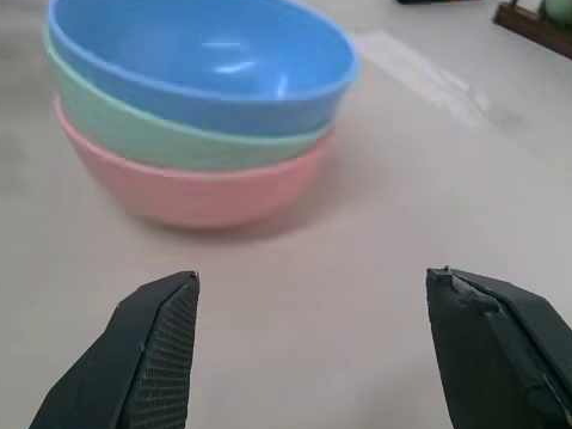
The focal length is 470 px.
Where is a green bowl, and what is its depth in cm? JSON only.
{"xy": [154, 127], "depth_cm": 17.1}
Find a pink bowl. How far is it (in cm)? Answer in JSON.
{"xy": [195, 192], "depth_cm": 19.2}
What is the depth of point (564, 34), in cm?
49.3
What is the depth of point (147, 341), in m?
0.070
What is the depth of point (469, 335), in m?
0.078
